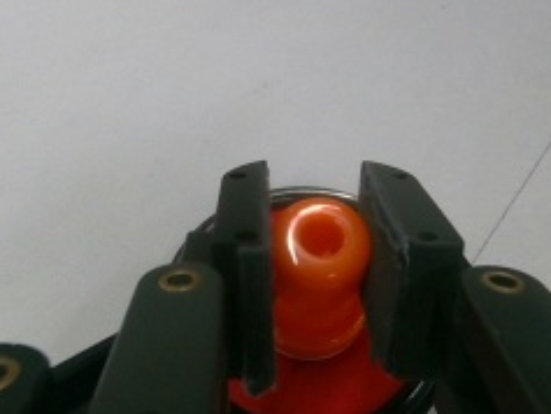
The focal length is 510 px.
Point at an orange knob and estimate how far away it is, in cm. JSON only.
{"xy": [321, 240], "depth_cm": 10.1}
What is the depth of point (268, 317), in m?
0.080
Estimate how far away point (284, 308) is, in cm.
10.0
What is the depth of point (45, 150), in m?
0.154
